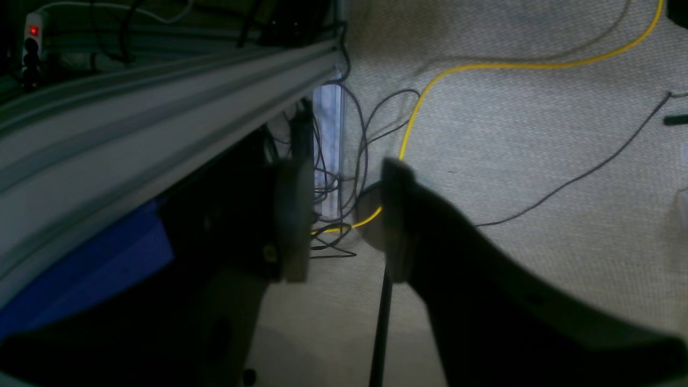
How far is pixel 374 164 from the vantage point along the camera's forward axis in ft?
2.301

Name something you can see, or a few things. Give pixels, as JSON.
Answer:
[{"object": "floor", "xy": [511, 150]}]
